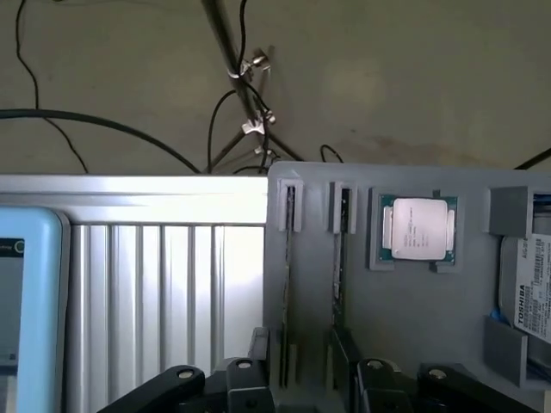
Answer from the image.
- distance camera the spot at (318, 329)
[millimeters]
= 246
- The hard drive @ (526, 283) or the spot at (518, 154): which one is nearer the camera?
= hard drive @ (526, 283)
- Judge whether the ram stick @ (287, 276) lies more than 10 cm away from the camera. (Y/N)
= Y
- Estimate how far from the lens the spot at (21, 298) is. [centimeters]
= 22.4
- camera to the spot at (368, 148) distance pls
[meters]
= 1.106
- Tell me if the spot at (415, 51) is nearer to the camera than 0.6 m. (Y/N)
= N
